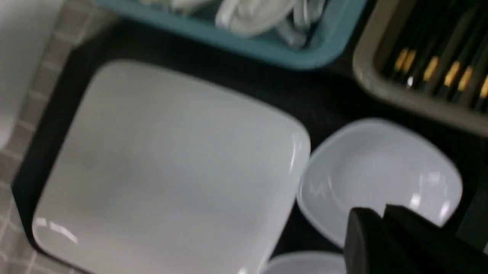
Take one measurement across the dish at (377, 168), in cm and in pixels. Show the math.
Physical span ≈ 13.5 cm
Opposite edges: (297, 195), (451, 162)
Span in pixels = √((451 − 297)² + (195 − 162)²) = 157 px
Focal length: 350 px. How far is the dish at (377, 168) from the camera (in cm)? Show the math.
Depth = focal length × physical span / span in pixels = 350 × 13.5 / 157 = 30.1 cm
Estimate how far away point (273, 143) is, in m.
0.332
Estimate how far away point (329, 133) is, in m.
0.330
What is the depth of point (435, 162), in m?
0.303
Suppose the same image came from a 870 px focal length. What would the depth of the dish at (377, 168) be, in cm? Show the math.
Depth = focal length × physical span / span in pixels = 870 × 13.5 / 157 = 74.8 cm
